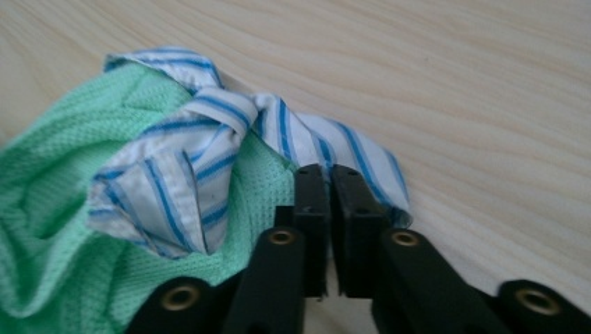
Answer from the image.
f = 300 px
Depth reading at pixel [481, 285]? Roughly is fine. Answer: 11 cm
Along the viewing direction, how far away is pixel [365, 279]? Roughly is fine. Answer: 7 cm
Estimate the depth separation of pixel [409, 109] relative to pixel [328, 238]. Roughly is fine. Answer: 7 cm
